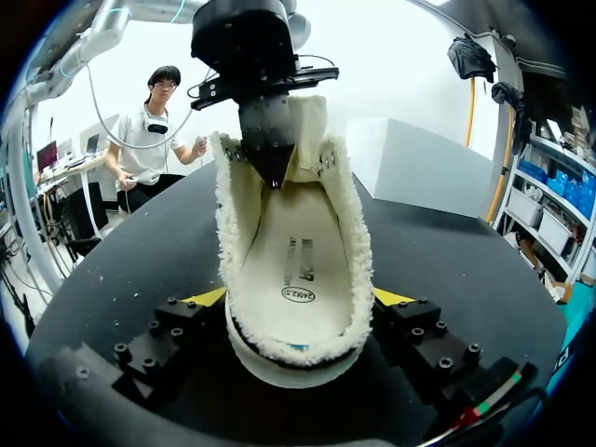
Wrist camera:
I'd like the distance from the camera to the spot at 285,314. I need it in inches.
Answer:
About 3.5 inches.
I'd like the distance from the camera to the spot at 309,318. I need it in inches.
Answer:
About 3.5 inches.
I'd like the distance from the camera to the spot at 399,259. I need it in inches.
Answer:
About 6.9 inches.
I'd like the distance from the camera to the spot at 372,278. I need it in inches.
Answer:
About 6.0 inches.
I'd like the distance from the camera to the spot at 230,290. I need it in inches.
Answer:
About 3.1 inches.
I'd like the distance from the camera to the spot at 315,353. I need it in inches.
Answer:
About 2.4 inches.
